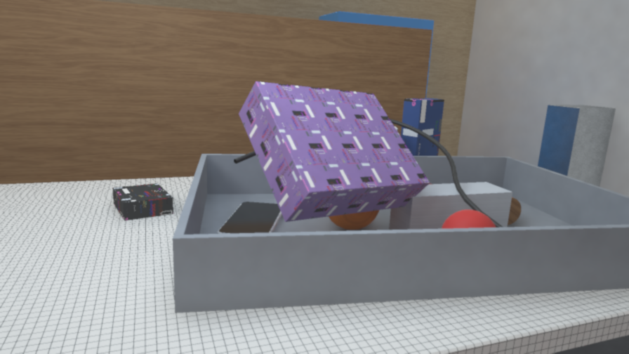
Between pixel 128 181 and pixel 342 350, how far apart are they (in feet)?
2.095

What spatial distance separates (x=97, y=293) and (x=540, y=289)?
0.469 meters

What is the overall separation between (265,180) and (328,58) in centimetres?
59.6

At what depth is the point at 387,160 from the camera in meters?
0.555

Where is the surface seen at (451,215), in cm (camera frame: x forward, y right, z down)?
(54.1, 16.8, 4.8)

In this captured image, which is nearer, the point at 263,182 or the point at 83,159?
the point at 263,182

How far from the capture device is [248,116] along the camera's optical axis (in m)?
0.541

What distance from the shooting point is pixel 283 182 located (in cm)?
48.7

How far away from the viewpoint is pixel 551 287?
48.7cm

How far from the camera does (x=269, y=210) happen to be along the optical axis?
27.20 inches

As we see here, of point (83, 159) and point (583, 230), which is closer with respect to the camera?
point (583, 230)

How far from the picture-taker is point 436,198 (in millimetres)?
600

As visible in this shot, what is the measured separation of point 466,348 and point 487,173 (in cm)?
56.1

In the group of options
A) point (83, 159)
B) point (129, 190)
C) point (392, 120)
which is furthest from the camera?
point (83, 159)

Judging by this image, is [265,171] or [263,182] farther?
[263,182]

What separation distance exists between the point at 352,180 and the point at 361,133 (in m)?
0.091

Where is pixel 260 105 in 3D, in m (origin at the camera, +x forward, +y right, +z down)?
(0.517, -0.063, -0.084)

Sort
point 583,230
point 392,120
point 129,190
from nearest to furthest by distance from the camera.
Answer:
point 583,230, point 129,190, point 392,120

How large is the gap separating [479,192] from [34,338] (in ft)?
1.783

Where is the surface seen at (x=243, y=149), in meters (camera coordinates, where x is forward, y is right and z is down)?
(1.246, -0.201, -0.076)

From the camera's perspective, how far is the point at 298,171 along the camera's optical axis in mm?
463

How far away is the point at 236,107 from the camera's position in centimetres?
121.0

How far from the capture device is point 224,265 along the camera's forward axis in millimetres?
413
